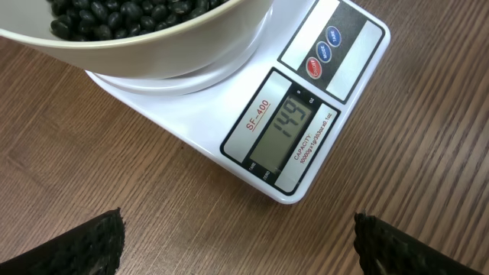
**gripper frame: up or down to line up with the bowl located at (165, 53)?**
Up

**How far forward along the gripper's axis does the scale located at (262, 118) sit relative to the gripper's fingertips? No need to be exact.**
Roughly 8 cm

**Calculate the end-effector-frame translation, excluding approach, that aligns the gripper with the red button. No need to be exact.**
Right by 5 cm, up by 4 cm

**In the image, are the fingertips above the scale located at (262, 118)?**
No

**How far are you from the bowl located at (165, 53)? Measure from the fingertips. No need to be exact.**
Roughly 7 cm

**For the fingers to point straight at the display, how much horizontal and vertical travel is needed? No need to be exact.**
Right by 3 cm, up by 1 cm

